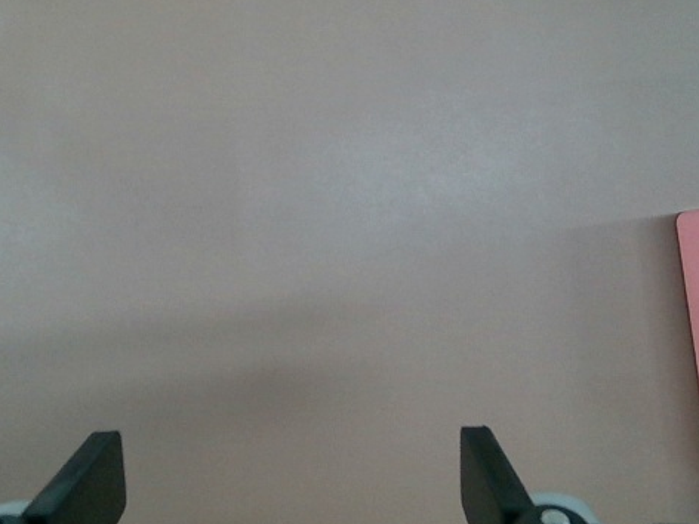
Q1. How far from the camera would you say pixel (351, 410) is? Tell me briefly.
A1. Pixel (351, 410) sits 63.7 centimeters from the camera.

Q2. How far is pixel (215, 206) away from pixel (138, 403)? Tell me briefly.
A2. The distance from pixel (215, 206) to pixel (138, 403) is 23.5 centimeters.

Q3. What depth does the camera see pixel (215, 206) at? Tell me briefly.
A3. The estimated depth of pixel (215, 206) from the camera is 62.7 centimeters.

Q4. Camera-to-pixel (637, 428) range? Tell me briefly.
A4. Seen from the camera, pixel (637, 428) lies at a depth of 63.8 centimeters.

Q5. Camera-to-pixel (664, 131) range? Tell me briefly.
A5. In camera coordinates, pixel (664, 131) has a depth of 62.2 centimeters.

